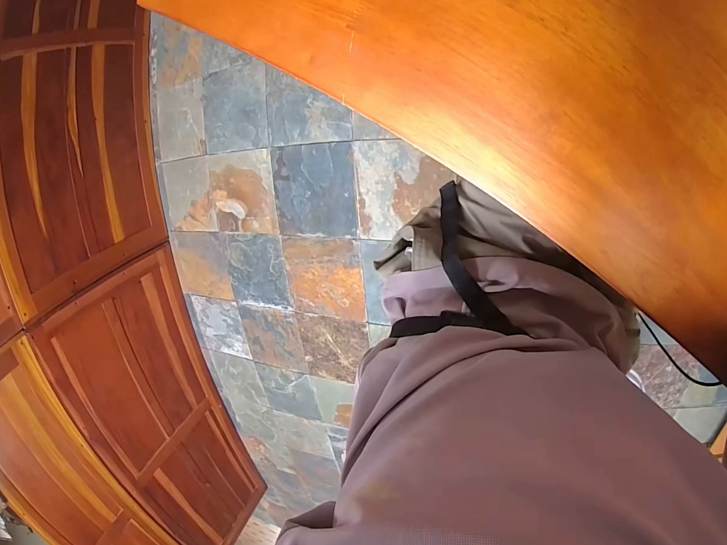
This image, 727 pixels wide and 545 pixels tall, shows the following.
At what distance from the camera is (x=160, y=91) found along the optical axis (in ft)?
3.865

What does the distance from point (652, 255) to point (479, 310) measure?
0.203 metres

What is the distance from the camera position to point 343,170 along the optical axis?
1.069m

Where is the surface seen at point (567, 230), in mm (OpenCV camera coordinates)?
(138, -29, 221)

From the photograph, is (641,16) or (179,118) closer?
(641,16)

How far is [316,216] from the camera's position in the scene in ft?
3.862

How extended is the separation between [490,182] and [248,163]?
1108mm

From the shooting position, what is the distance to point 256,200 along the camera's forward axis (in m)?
1.219

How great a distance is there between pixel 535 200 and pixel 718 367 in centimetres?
23.2

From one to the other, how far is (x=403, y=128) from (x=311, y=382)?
1399 mm

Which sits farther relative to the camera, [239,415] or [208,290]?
[239,415]

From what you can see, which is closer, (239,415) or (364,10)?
(364,10)

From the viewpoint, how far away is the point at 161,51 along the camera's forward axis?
3.606 feet

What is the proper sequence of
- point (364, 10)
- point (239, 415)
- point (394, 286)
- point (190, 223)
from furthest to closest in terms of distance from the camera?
point (239, 415)
point (190, 223)
point (394, 286)
point (364, 10)

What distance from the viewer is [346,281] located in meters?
1.226

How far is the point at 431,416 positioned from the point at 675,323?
0.208 m

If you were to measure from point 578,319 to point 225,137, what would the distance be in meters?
1.187

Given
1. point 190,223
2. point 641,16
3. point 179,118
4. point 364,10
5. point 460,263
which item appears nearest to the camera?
point 641,16

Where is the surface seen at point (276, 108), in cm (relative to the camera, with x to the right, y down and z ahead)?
(-29.0, -50.8, 105.4)

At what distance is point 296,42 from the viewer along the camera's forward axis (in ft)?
0.766

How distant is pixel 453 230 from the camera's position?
0.399 m

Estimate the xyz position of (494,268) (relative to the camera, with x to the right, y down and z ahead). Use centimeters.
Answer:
(13.8, -0.5, 37.3)

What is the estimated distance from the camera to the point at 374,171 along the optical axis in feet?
3.373
